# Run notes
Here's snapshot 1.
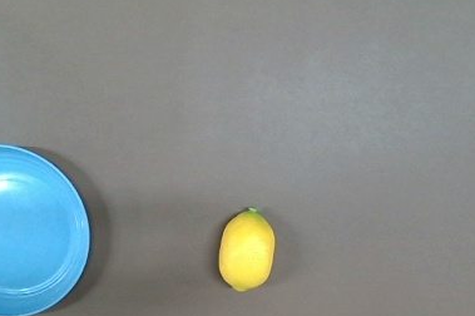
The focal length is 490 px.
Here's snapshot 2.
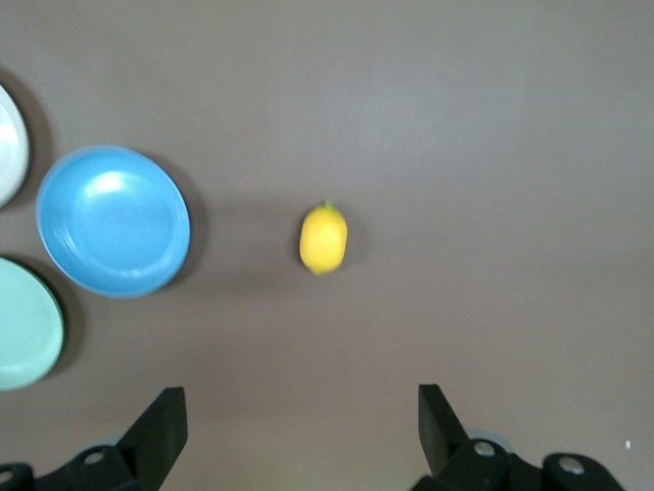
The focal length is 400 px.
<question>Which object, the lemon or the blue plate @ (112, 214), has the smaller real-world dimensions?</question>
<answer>The lemon.</answer>
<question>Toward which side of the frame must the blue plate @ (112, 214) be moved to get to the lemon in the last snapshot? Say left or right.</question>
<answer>Right.</answer>
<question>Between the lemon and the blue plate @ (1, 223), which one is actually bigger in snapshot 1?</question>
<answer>The blue plate.</answer>
